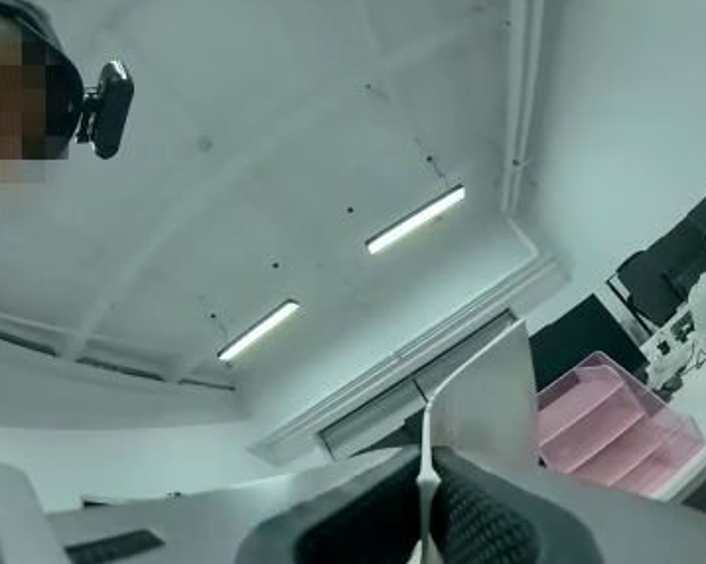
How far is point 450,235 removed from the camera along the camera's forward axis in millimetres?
3886

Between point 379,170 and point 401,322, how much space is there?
6.346 feet

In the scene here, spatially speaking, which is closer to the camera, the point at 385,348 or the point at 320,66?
the point at 320,66

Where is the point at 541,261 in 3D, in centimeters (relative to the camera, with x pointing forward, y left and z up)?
(328.2, -237.4, 28.3)

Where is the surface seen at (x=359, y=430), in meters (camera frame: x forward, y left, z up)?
(3.984, -0.027, -2.089)

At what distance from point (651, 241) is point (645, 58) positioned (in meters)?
1.538

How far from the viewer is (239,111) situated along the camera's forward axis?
196.2 centimetres

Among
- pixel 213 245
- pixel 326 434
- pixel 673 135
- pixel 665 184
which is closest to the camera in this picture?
pixel 673 135

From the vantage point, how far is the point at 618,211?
1968mm

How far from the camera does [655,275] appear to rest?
0.919m

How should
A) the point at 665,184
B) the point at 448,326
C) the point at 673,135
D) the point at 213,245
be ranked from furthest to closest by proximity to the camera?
1. the point at 448,326
2. the point at 213,245
3. the point at 665,184
4. the point at 673,135

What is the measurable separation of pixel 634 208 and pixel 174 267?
4.178 metres

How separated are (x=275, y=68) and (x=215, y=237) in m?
1.538

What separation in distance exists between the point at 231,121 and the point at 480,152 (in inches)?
103.81

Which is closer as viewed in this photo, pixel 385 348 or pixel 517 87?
pixel 517 87

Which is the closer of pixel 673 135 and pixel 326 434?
pixel 673 135

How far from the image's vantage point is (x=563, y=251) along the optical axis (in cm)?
326.1

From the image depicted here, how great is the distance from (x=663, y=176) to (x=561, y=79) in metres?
1.170

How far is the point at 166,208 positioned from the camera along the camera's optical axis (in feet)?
7.485

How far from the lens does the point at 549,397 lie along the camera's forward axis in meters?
0.678

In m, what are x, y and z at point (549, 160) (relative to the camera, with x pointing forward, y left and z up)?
(2.572, -2.008, 1.336)

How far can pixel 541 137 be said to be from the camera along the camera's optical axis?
2.481 meters

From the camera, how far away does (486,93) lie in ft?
8.192
